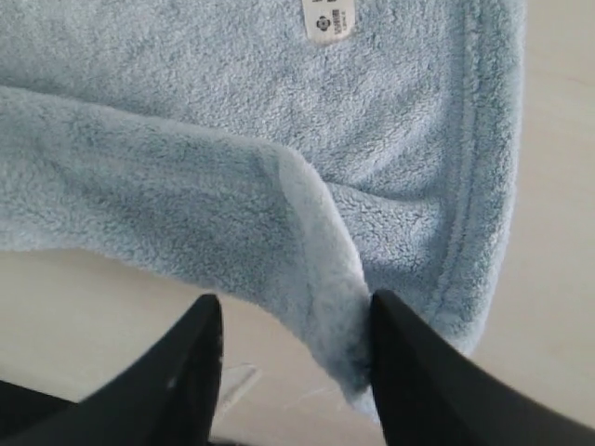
In the wrist camera image, what side-to-side and up-down translation aligns the tool tip with the towel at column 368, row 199?
=> Right: 3.5 cm, up: 0.0 cm
Along the approach vector, what's the offset from the TCP to the towel?
=> Around 9.8 cm
